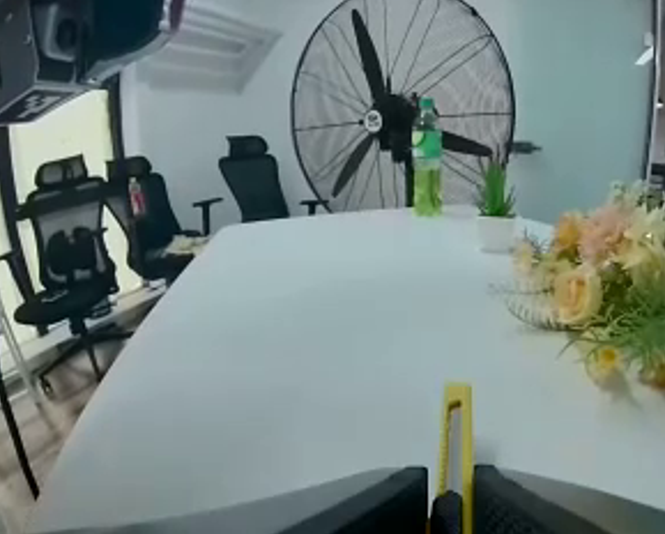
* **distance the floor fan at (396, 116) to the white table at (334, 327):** 0.904 m
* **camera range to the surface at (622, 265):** 0.179 m
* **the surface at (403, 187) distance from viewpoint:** 1.138 m
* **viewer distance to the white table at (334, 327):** 0.267 m
